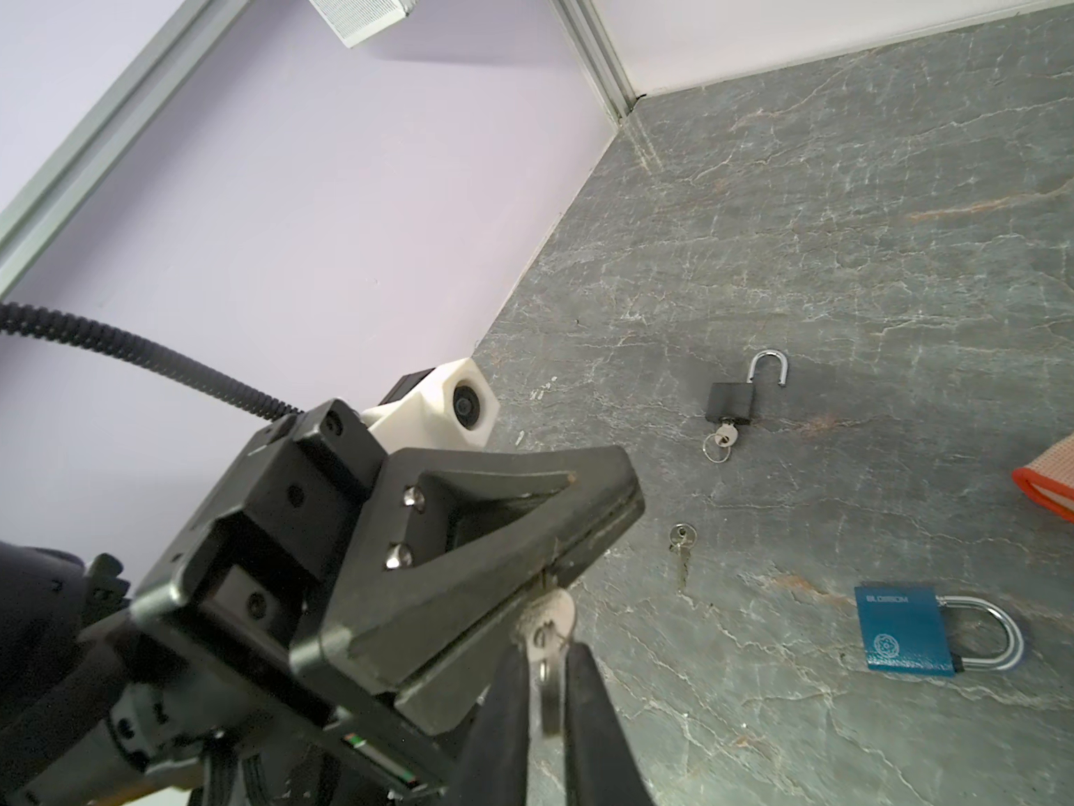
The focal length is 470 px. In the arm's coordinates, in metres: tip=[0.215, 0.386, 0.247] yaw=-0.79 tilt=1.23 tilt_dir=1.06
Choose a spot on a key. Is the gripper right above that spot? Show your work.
Key: pixel (684, 533)
Spot straight below the gripper: (810, 745)
Error right in the image: about -0.044 m
Error up in the image: about 0.120 m
Image right, in the arm's axes = (cos(yaw), sin(yaw)) = (cos(-0.79), sin(-0.79)) = (0.704, -0.710)
Image up, in the arm's axes = (-sin(yaw), cos(yaw)) = (0.710, 0.704)
Move = error right * image right + error up * image up = -0.044 * (0.704, -0.710) + 0.120 * (0.710, 0.704) = (0.054, 0.116) m
Target = tip + move = (0.215, 0.386) + (0.054, 0.116) = (0.269, 0.502) m
Length of the move = sqrt(0.054^2 + 0.116^2) = 0.128 m
Lined up (within 0.02 m)? 0.128 >= 0.02, so no
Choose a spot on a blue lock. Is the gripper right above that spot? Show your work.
Blue lock: pixel (902, 622)
Spot straight below the gripper: (810, 745)
Error right in the image: about 0.060 m
Error up in the image: about 0.045 m
Image right, in the arm's axes = (cos(yaw), sin(yaw)) = (cos(-0.79), sin(-0.79)) = (0.704, -0.710)
Image up, in the arm's axes = (-sin(yaw), cos(yaw)) = (0.710, 0.704)
Move = error right * image right + error up * image up = 0.060 * (0.704, -0.710) + 0.045 * (0.710, 0.704) = (0.074, -0.011) m
Target = tip + move = (0.215, 0.386) + (0.074, -0.011) = (0.289, 0.375) m
Length of the move = sqrt(0.074^2 + (-0.011)^2) = 0.075 m
Lined up (within 0.02 m)? 0.075 >= 0.02, so no
